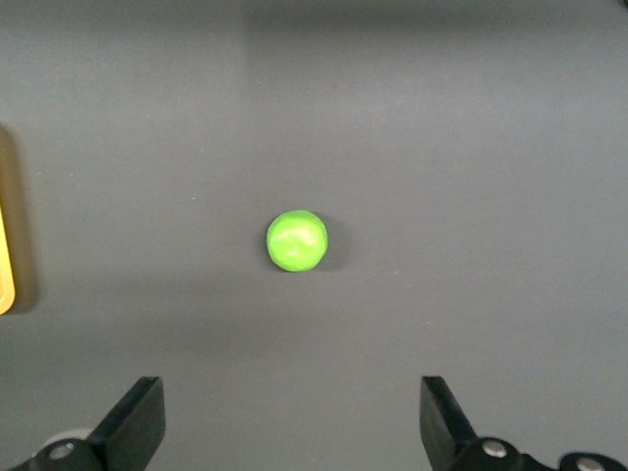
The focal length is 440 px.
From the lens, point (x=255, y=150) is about 577 mm away.
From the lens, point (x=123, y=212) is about 592 mm away.
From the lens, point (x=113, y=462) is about 116 mm away.
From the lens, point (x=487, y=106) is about 565 mm away.
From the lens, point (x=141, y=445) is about 133 mm away.
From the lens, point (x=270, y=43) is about 551 mm away.
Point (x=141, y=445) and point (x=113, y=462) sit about 17 mm from each other.
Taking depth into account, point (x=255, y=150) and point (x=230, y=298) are 207 mm apart.
